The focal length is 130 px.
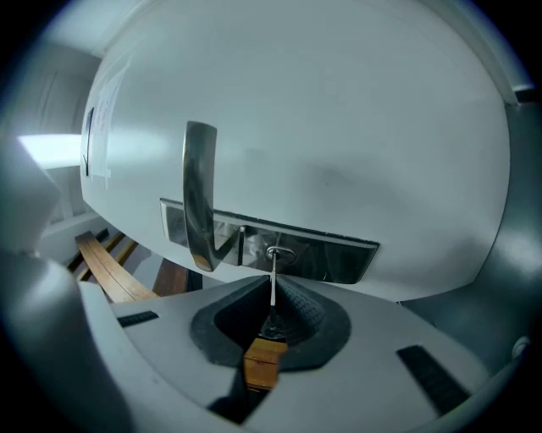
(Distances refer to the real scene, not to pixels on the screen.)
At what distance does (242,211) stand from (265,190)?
40 millimetres

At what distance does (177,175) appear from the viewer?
156mm

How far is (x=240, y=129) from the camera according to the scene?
128mm

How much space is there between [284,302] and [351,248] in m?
0.115

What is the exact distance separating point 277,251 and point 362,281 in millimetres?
149

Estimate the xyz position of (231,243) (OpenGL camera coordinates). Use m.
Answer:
(-0.053, -0.037, -0.160)

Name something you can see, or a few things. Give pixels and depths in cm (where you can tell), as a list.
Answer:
- brown wooden tag (263, 364)
- thin metal key (273, 287)
- handle (199, 195): 9.3 cm
- keyhole (279, 253): 16.2 cm
- lock plate (343, 260): 15.3 cm

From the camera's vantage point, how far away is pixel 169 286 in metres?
0.559

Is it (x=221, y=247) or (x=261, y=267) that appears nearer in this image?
(x=221, y=247)

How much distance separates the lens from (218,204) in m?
0.159

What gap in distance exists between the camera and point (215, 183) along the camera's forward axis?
0.497 ft

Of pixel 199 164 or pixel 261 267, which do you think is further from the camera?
pixel 261 267

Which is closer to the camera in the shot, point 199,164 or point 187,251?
point 199,164

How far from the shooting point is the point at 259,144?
0.428 feet

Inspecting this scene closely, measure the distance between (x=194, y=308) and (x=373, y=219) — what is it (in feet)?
0.624

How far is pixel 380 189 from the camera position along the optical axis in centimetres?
12.4

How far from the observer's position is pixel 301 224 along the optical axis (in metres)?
0.152

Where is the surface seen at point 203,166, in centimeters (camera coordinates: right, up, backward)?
(-5.2, 3.8, -8.8)
